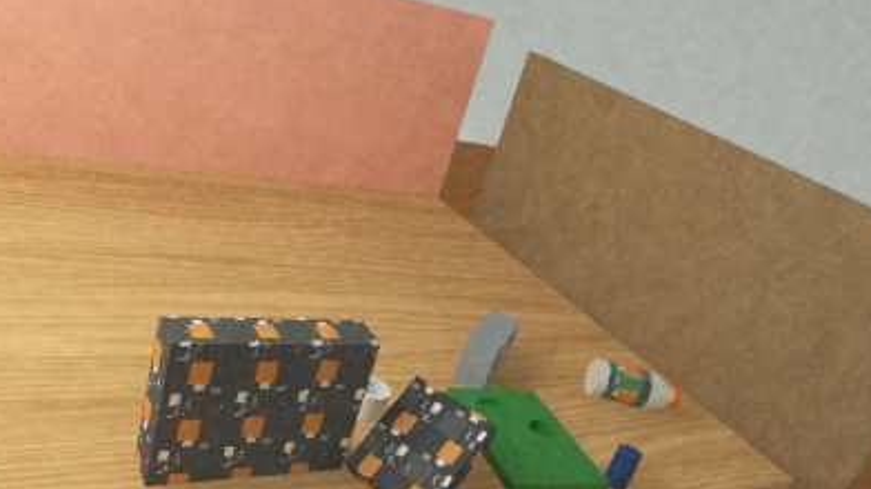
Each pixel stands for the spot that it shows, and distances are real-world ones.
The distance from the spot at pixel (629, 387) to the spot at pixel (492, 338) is 9.1 inches.
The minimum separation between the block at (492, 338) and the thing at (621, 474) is 7.9 inches.
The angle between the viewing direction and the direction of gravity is 71°.
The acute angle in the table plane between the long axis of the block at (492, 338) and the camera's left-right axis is 70°.
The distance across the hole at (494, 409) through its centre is 1.9 inches.
